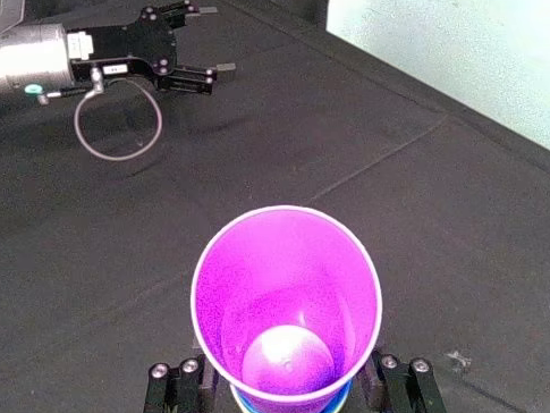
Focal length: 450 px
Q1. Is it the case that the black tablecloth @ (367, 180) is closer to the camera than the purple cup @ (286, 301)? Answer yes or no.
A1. No

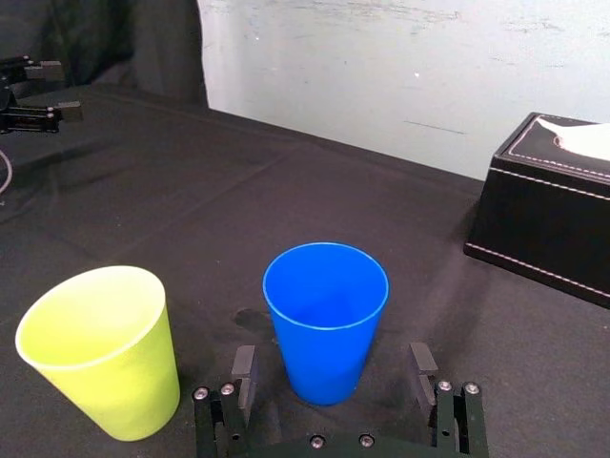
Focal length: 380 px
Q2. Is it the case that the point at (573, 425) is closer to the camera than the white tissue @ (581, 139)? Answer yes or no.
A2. Yes

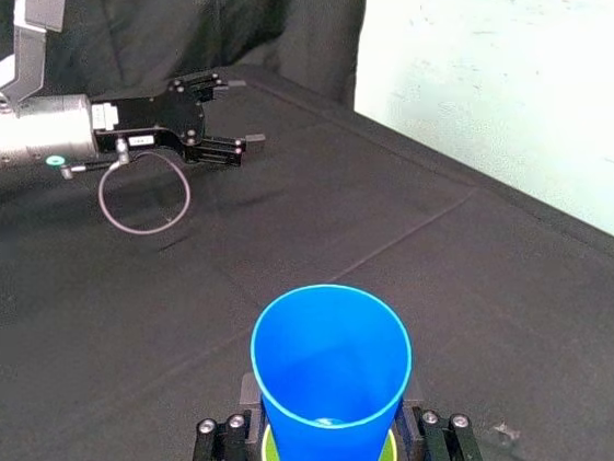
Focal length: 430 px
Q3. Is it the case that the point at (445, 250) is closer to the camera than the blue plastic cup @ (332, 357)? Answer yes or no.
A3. No

